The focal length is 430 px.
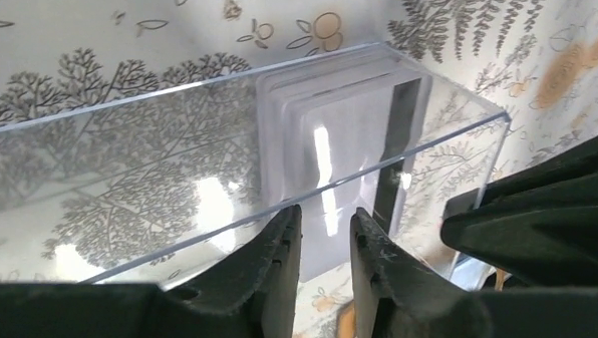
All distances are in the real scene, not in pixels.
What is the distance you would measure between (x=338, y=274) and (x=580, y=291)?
9.25 inches

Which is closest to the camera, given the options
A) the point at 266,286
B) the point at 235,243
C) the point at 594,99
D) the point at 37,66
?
the point at 266,286

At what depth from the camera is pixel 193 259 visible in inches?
7.32

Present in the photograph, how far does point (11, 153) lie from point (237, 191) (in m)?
0.08

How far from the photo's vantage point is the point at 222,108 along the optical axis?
0.15m

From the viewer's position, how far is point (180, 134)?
0.15 metres

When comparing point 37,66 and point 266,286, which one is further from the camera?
point 37,66

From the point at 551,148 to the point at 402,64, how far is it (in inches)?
9.17

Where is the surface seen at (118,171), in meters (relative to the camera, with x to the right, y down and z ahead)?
(-0.058, 0.001, 0.144)

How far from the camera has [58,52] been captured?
11.6 cm

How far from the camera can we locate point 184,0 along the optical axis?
0.404 feet

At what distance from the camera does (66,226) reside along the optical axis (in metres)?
0.15

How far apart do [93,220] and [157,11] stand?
0.242ft

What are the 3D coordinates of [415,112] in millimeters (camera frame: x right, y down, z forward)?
(42, -20, 153)

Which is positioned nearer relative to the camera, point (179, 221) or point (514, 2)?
point (179, 221)

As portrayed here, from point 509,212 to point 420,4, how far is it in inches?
3.47

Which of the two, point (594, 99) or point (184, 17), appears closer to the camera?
point (184, 17)

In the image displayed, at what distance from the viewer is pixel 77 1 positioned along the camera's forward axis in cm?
11.1

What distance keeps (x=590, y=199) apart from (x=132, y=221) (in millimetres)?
151

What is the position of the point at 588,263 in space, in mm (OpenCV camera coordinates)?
(97, 32, 137)

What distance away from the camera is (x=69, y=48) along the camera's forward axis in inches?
4.58

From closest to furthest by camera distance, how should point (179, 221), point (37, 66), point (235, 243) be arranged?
point (37, 66), point (179, 221), point (235, 243)

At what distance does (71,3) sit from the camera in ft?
0.36
